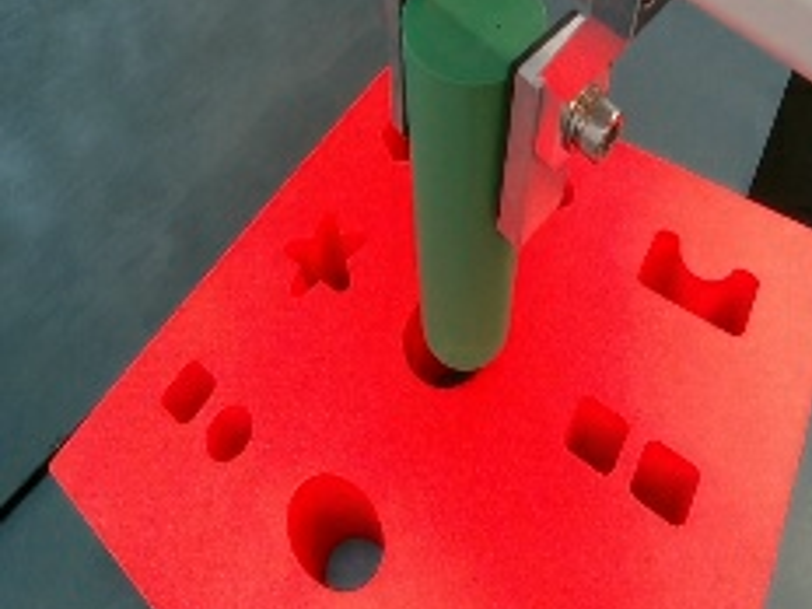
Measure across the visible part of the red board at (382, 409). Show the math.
Physical size ≈ 24.2 cm
Edges: (145, 352), (784, 507)
Size in the image = √((784 - 145)² + (507 - 352)²) = 658 px
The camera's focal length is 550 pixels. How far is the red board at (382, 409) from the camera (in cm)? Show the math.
Distance from the camera = focal length · physical size / size in the image = 550 · 24.2 / 658 = 20.2 cm
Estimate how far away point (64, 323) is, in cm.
26.5
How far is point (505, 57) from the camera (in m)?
0.115
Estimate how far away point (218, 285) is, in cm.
24.3
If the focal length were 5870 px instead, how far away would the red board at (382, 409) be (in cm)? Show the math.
Distance from the camera = focal length · physical size / size in the image = 5870 · 24.2 / 658 = 215.9 cm
